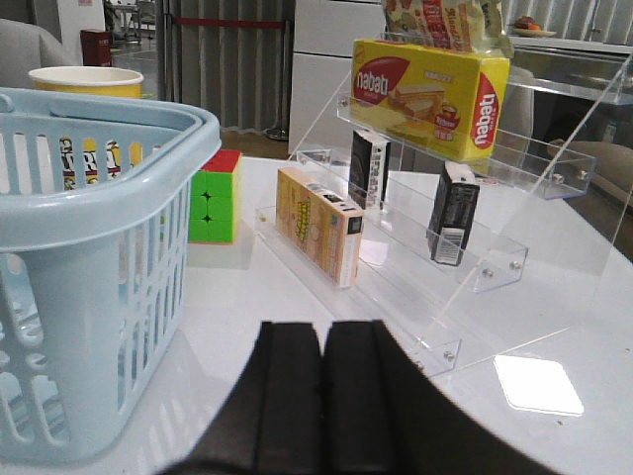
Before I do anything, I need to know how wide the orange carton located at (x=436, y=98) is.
Close to 9 cm.
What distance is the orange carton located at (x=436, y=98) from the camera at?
Approximately 47 cm.
